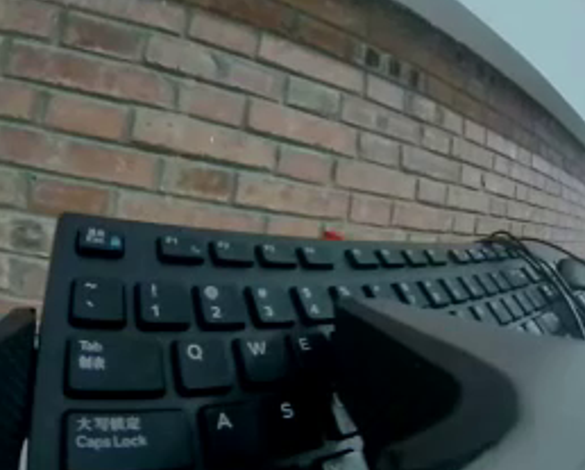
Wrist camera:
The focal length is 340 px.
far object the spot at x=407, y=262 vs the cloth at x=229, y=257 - no cloth in view
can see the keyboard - yes
